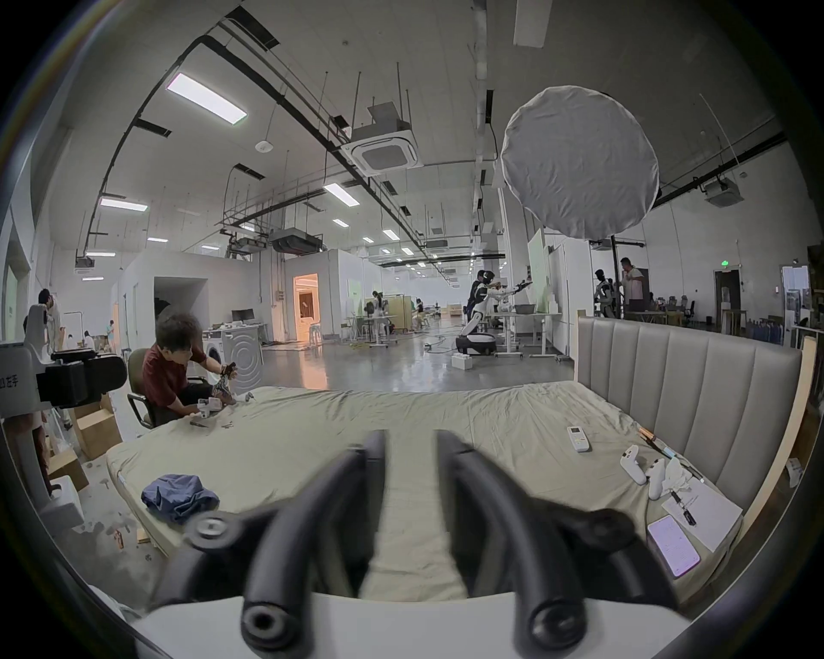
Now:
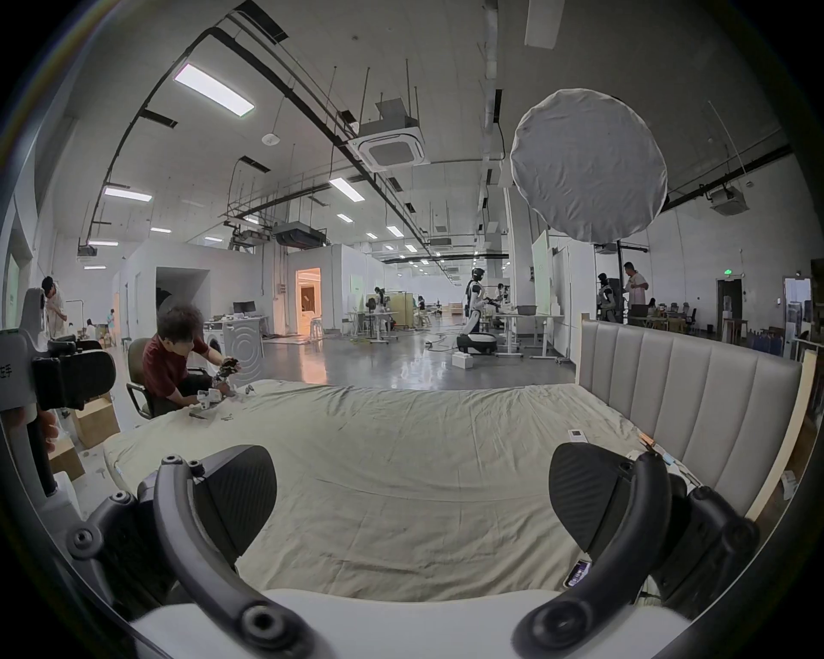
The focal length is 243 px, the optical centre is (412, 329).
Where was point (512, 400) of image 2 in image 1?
[510, 400]
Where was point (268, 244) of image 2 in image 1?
[264, 251]
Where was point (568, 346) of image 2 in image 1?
[567, 344]
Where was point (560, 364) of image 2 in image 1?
[559, 362]
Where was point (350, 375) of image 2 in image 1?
[351, 380]
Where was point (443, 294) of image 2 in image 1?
[441, 296]
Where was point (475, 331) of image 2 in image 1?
[474, 332]
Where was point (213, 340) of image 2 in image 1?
[212, 349]
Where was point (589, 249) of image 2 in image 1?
[584, 246]
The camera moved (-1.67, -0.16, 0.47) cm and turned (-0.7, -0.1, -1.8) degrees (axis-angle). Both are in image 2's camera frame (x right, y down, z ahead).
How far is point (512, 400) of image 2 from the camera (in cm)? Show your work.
Match in image 1: (510, 400)
Lens distortion: too large to triangulate
Estimated depth: about 101.9 cm
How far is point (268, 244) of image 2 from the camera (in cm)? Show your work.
Match in image 1: (264, 251)
Lens distortion: too large to triangulate
Estimated depth: about 705.0 cm
